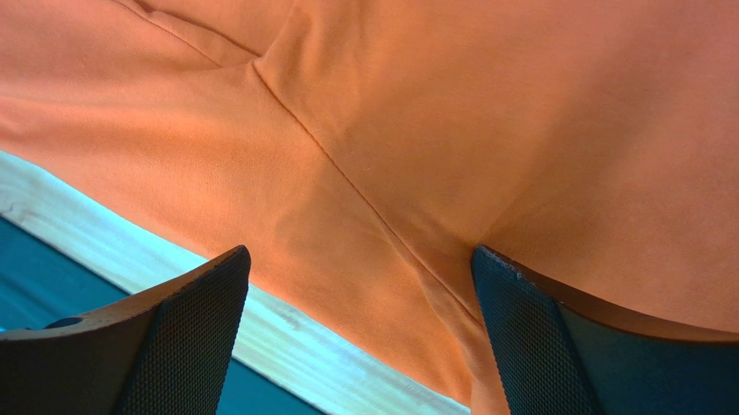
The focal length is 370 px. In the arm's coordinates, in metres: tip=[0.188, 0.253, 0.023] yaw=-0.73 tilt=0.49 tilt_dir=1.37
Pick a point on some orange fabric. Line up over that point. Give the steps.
Orange fabric: at (355, 136)
Where the gripper would land: (371, 232)
Gap right in the picture ≈ -0.006 m
Gap up in the picture ≈ 0.041 m
Picture right, in the arm's axes = (cos(yaw), sin(yaw)) = (cos(-0.73), sin(-0.73)) = (0.745, -0.667)
Picture up, in the arm's axes = (-sin(yaw), cos(yaw)) = (0.667, 0.745)
Move = gap right × picture right + gap up × picture up = -0.006 × (0.745, -0.667) + 0.041 × (0.667, 0.745) = (0.023, 0.035) m
Target = tip + move = (0.188, 0.253) + (0.023, 0.035) = (0.211, 0.288) m
Length of the move = √(0.023² + 0.035²) = 0.042 m
Lined up before the move (within 0.02 m)? 0.042 ≥ 0.02, so no
